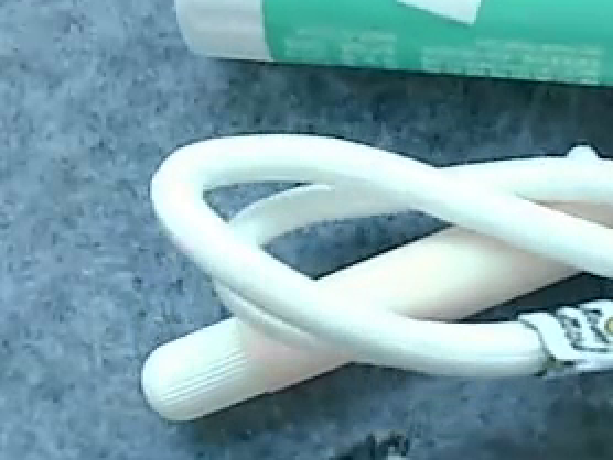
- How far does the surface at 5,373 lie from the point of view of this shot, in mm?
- 139 millimeters
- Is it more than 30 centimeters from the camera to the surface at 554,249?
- no
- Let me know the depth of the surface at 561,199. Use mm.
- 126 millimeters
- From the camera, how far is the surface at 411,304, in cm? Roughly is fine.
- 13 centimeters
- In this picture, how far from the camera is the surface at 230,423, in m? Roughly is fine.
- 0.13 meters
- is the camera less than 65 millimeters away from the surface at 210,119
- no
